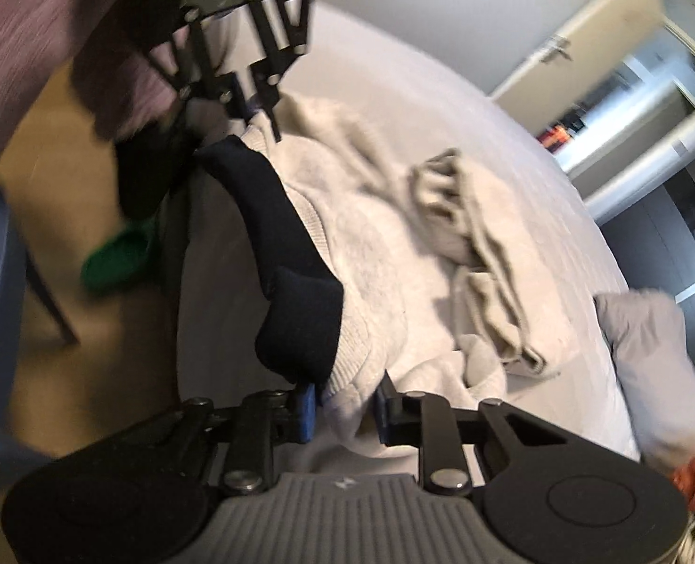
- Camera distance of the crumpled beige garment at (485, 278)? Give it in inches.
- It's 11.9 in away.
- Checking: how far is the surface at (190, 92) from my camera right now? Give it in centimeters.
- I'd estimate 19.9 cm.
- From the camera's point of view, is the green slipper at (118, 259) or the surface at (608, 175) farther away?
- The surface at (608, 175) lies farther out.
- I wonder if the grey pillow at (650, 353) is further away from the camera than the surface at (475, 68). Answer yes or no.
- No.
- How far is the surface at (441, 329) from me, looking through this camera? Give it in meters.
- 0.300 m, roughly.
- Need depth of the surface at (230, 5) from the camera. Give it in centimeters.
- 16.5 cm or so.
